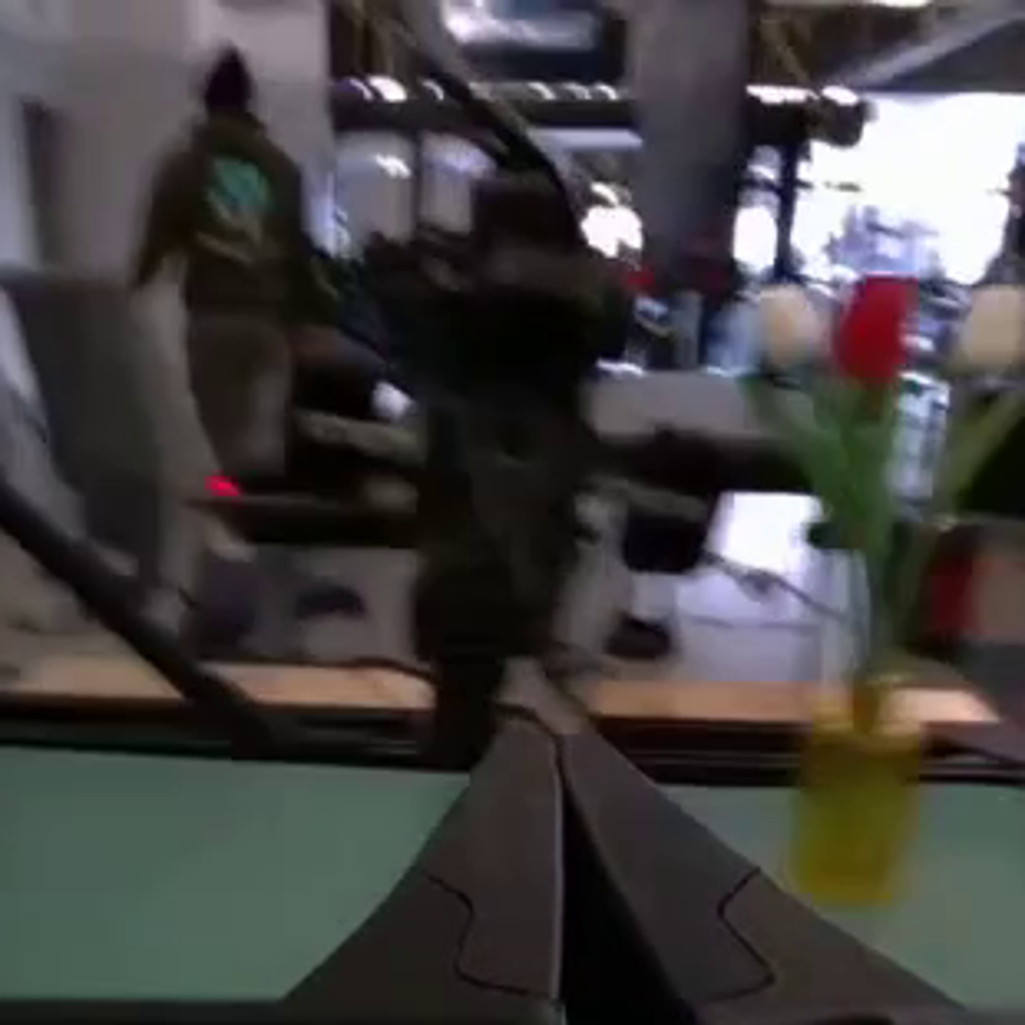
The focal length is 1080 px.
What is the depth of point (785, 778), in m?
0.714
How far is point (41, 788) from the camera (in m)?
0.677
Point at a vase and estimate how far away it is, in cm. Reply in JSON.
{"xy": [858, 788], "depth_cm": 57.2}
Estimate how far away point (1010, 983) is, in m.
0.527
